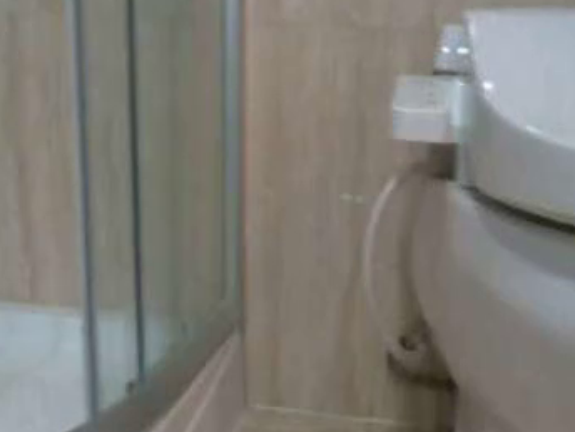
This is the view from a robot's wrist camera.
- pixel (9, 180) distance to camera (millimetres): 1187
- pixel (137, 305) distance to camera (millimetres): 749
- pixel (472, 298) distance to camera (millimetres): 526
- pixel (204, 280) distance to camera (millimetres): 979
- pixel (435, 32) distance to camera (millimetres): 1006
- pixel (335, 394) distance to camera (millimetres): 1101
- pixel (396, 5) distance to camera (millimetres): 1017
